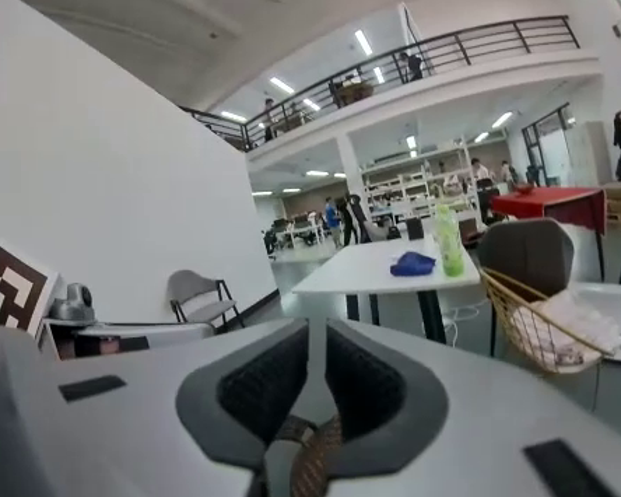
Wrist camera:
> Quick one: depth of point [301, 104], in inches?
approx. 154.4 inches
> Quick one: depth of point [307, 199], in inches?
approx. 263.8 inches
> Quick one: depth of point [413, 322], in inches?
approx. 62.2 inches
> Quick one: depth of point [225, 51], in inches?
approx. 142.4 inches
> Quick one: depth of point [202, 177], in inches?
approx. 78.4 inches
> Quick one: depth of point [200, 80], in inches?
approx. 165.8 inches
